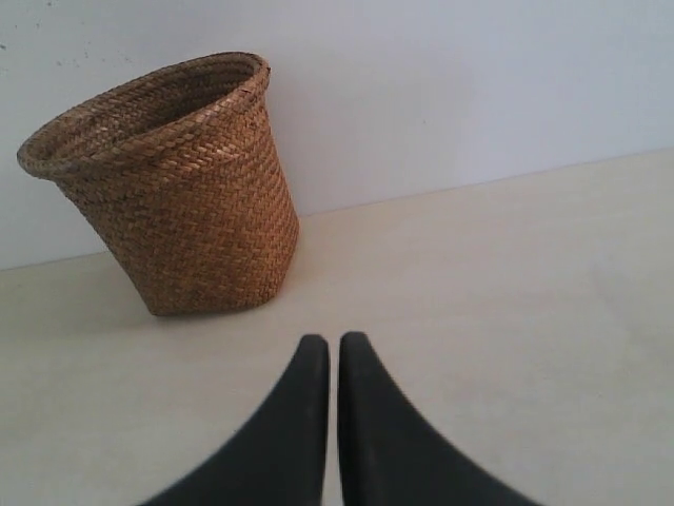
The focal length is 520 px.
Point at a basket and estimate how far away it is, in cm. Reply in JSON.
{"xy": [164, 160], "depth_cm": 46.5}
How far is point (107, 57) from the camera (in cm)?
67.3
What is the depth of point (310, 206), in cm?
76.7
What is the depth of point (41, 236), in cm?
85.7
